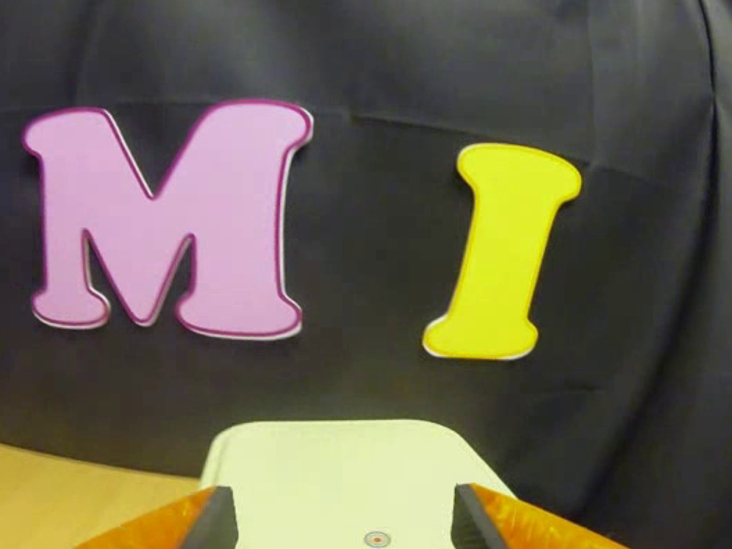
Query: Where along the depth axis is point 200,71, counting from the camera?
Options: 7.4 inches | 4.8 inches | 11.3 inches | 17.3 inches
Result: 17.3 inches
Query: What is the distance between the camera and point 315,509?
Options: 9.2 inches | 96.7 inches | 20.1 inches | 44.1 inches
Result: 9.2 inches
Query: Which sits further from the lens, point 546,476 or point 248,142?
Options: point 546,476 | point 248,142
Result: point 546,476
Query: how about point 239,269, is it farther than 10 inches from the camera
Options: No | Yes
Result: Yes
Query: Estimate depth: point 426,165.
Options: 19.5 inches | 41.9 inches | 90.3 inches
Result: 19.5 inches
